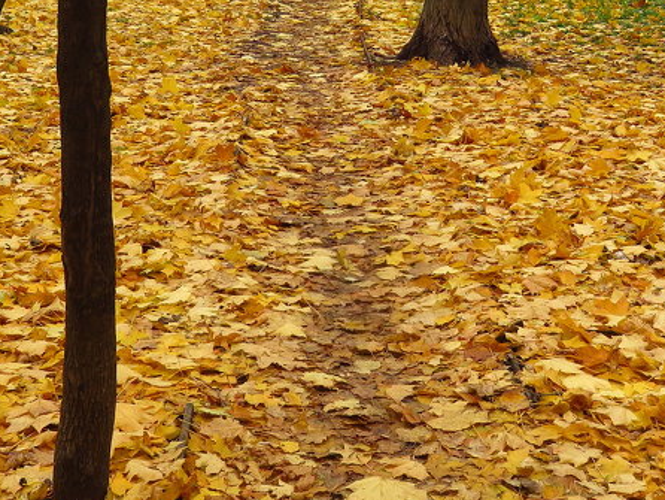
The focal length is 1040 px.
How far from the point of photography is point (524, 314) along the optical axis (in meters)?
4.89

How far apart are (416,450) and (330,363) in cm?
77

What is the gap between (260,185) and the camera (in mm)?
6898

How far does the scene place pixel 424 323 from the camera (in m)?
4.97

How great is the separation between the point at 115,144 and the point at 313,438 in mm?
4112

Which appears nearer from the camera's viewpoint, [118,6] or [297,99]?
[297,99]

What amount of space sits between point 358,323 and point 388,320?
14cm

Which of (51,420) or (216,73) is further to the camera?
(216,73)

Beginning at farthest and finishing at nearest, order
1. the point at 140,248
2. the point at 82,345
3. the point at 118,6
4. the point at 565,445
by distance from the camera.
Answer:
the point at 118,6 > the point at 140,248 > the point at 565,445 > the point at 82,345

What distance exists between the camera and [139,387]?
418 cm

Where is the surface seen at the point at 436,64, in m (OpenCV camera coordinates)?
(1.04, -1.85, 10.26)

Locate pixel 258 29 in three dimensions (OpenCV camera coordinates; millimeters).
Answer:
(-973, -2901, 13471)

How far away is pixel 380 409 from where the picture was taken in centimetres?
425

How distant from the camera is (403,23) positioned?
13589mm

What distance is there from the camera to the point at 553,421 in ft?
13.3

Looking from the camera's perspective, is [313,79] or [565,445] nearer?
[565,445]

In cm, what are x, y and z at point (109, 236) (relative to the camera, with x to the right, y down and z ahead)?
(-68, -4, 318)

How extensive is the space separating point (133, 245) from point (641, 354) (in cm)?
271

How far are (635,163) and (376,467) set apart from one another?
158 inches

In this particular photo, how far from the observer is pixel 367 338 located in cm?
486

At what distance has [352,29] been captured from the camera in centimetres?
1337

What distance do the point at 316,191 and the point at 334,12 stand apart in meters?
8.79

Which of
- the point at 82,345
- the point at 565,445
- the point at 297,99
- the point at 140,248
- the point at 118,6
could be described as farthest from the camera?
the point at 118,6
